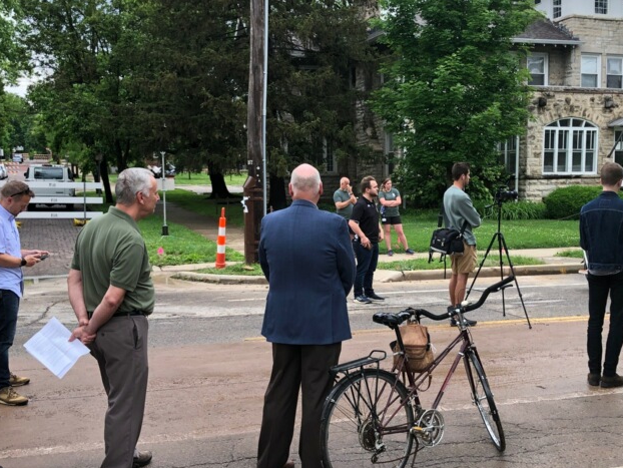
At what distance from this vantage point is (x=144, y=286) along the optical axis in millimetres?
5020

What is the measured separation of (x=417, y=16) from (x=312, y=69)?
5327 mm

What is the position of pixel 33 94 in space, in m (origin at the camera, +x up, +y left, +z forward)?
(6.98, 13.94, 42.47)

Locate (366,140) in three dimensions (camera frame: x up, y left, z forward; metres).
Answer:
(4.40, -2.60, 38.57)

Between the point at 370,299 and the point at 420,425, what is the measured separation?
806cm

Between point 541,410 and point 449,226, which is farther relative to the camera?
point 449,226

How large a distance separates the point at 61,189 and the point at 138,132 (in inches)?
246

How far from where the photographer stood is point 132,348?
491 cm

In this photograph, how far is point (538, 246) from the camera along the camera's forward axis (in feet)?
67.5

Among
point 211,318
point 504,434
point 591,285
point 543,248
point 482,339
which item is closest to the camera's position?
point 504,434

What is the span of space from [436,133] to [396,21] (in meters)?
5.06

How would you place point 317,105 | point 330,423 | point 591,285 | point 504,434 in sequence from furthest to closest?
point 317,105 → point 591,285 → point 504,434 → point 330,423

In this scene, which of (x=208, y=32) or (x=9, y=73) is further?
(x=9, y=73)

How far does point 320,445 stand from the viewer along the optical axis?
187 inches

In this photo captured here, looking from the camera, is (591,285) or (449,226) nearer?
(591,285)

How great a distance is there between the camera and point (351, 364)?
471 cm

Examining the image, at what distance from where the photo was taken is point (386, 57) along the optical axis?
34176 mm

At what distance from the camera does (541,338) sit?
972 cm

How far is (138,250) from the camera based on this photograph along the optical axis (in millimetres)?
4898

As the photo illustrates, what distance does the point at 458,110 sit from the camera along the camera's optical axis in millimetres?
29883

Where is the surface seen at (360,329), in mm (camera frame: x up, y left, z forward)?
(-1246, -637, 10553)

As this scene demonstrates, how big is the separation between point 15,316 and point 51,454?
2002mm

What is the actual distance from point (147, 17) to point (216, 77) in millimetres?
6500
